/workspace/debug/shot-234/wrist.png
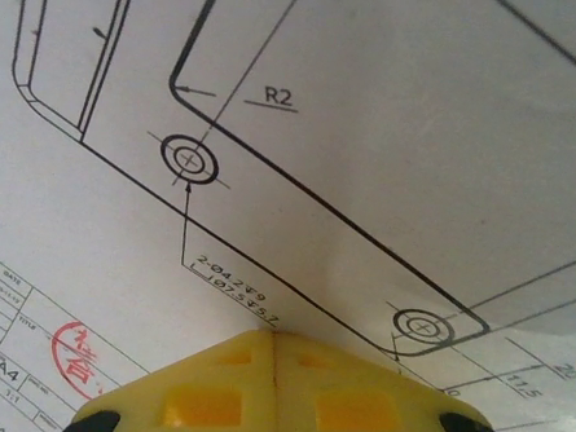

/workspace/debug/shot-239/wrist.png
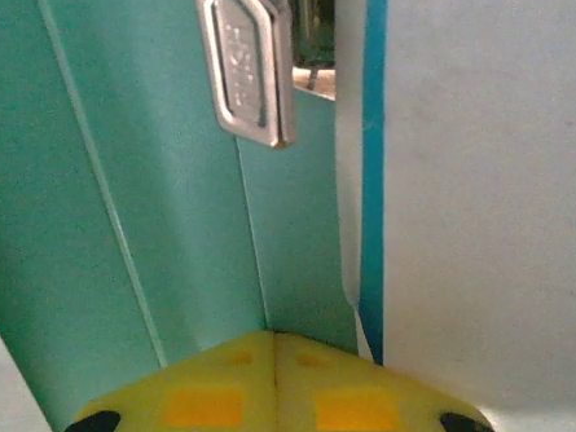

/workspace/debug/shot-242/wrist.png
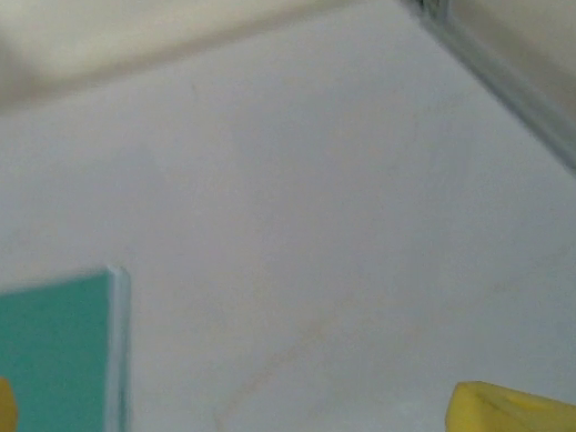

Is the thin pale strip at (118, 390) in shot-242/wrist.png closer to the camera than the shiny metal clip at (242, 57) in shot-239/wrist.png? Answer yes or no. no
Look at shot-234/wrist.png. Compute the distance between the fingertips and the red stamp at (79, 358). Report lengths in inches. 2.1
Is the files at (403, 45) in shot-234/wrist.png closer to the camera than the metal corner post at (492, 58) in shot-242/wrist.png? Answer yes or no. yes
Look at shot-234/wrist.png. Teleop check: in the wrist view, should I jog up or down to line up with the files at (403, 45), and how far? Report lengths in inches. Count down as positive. -2.4
